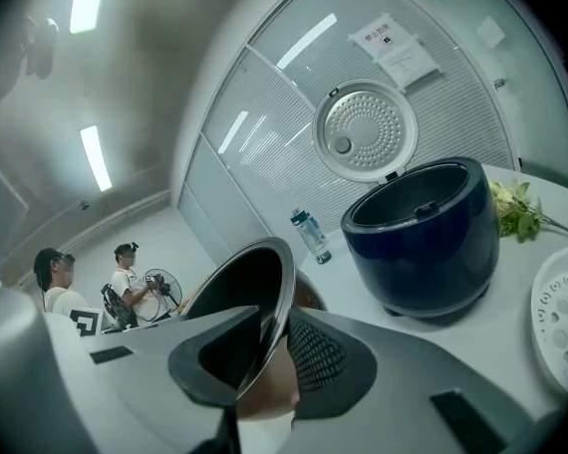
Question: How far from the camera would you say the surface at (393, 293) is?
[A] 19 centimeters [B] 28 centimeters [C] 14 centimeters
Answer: [A]

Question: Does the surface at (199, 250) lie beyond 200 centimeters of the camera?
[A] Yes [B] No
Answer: [A]

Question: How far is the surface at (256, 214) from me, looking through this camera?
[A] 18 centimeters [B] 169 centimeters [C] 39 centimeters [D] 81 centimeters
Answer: [B]

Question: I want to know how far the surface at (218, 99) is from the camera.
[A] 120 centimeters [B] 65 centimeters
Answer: [A]

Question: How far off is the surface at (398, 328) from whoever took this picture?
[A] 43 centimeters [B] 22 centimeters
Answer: [B]

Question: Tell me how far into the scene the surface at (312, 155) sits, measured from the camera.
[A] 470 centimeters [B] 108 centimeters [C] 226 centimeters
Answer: [B]

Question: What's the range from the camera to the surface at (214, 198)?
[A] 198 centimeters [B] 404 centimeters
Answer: [A]

